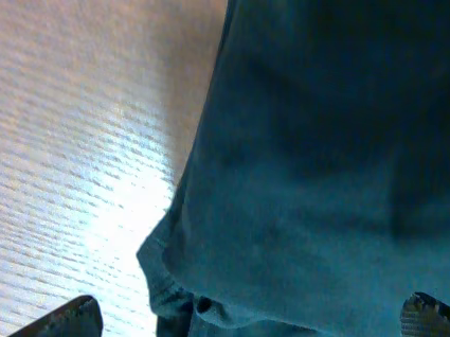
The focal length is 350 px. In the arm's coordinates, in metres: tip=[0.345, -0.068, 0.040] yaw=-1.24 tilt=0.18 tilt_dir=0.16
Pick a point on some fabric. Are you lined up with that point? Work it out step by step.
Fabric: at (382, 184)
Where the gripper would land: (247, 253)
Offset right in the picture ~ 0.050 m
Offset up in the picture ~ 0.026 m
Picture right, in the arm's axes = (cos(yaw), sin(yaw)) = (cos(-1.24), sin(-1.24)) = (0.325, -0.946)
Picture up, in the arm's axes = (-sin(yaw), cos(yaw)) = (0.946, 0.325)
Move = offset right * picture right + offset up * picture up = 0.050 * (0.325, -0.946) + 0.026 * (0.946, 0.325) = (0.041, -0.039) m
Goal = tip + move = (0.345, -0.068) + (0.041, -0.039) = (0.386, -0.107) m
Distance to move = sqrt(0.041**2 + (-0.039)**2) = 0.057 m
Lined up (within 0.02 m)? 0.057 >= 0.02, so no
